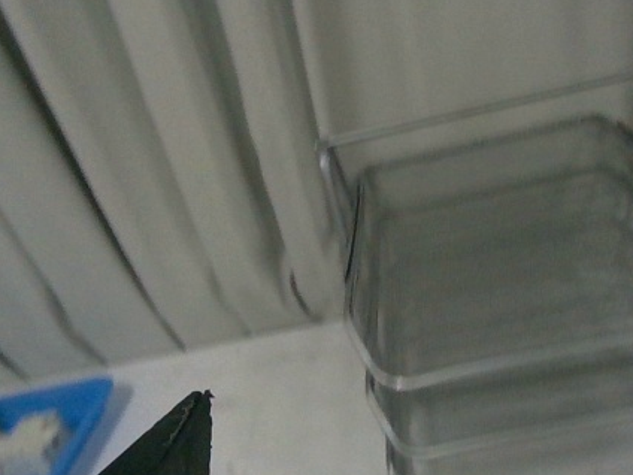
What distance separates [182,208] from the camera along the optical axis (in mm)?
643

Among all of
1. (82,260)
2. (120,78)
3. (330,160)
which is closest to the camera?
(330,160)

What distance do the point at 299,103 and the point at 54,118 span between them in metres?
0.237

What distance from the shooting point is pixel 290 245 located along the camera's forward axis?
25.44 inches

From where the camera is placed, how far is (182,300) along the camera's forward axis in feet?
2.299

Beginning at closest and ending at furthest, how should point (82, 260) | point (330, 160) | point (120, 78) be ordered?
point (330, 160)
point (120, 78)
point (82, 260)

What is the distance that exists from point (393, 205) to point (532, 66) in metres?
0.194

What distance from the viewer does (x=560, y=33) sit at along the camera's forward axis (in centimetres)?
52.9

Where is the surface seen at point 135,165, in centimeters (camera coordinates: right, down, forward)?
(-17.8, -7.1, 61.5)

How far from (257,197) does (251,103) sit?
4.31 inches

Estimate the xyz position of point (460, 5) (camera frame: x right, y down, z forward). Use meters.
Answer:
(0.128, -0.206, 0.524)

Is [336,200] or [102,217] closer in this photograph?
[336,200]

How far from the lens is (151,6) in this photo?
1.723 feet

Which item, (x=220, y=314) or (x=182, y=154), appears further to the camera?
(x=220, y=314)

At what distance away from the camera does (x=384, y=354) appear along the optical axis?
38.8 centimetres

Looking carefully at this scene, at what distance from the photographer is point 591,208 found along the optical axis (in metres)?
0.612

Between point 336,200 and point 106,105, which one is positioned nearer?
point 336,200

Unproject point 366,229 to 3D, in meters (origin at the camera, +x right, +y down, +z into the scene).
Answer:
(0.045, -0.007, 0.529)

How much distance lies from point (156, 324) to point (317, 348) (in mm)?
199

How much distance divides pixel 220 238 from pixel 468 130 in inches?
11.02

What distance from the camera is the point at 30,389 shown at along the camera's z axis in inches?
31.05

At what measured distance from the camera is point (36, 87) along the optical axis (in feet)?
1.942

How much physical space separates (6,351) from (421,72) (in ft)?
1.938
